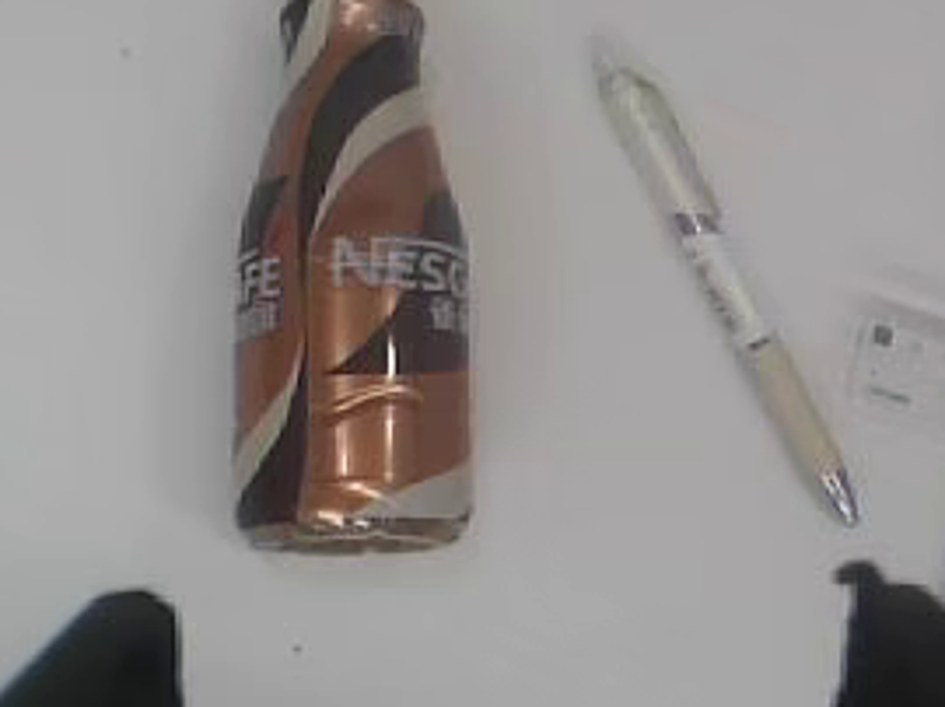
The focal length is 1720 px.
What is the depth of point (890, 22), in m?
0.50
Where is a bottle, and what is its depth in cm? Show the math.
Location: (351, 456)
Edges: (243, 224), (460, 224)
Size in the image = 460 − 243 = 217 px
Physical size ≈ 5.2 cm
Depth = focal length × physical size / size in the image = 1720 × 5.2 / 217 = 41.2 cm
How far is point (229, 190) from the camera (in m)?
0.46
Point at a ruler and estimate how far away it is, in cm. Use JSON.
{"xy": [943, 376], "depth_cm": 47.2}
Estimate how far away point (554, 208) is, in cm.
47.0
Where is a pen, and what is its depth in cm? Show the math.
Location: (638, 106)
Edges: (601, 36), (845, 524)
Size in the image = √((845 − 601)² + (524 − 36)²) = 546 px
Physical size ≈ 14.9 cm
Depth = focal length × physical size / size in the image = 1720 × 14.9 / 546 = 46.9 cm
